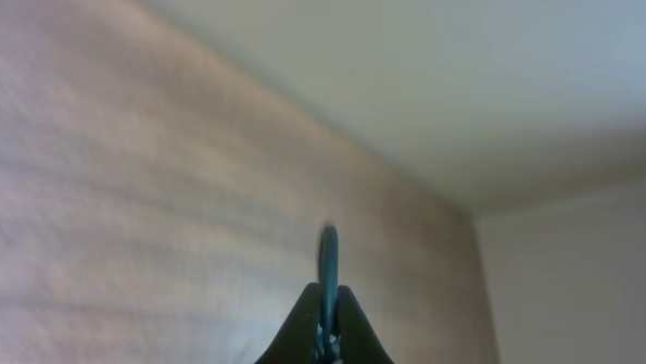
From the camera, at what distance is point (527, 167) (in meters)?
0.75

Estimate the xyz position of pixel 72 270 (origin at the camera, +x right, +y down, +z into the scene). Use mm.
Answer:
(-201, 71, 286)

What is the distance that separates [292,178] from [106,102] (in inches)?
9.36

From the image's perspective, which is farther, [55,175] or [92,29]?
[92,29]

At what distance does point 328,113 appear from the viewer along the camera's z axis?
598mm

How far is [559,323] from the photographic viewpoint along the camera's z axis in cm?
76.8

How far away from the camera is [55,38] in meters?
0.33

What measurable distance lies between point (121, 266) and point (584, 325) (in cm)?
88.4

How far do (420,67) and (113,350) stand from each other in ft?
1.60

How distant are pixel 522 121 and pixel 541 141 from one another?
90mm

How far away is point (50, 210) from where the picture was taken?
28.8cm

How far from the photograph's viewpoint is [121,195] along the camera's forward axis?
32.9 cm

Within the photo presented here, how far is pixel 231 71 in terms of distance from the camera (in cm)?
47.7

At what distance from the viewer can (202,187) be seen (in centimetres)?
39.2

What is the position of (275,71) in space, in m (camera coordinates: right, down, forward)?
(-0.070, -0.163, 0.519)

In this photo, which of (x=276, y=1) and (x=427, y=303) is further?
(x=427, y=303)

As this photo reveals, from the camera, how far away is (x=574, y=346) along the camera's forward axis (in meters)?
0.74

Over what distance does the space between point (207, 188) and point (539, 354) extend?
817 mm

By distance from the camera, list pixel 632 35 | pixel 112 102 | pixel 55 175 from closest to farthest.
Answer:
1. pixel 55 175
2. pixel 112 102
3. pixel 632 35

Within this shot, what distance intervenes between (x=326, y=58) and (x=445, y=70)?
0.18 metres

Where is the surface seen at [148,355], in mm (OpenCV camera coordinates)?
(-150, 149, 306)

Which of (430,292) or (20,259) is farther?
(430,292)

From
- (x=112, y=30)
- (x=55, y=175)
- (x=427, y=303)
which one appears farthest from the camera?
(x=427, y=303)
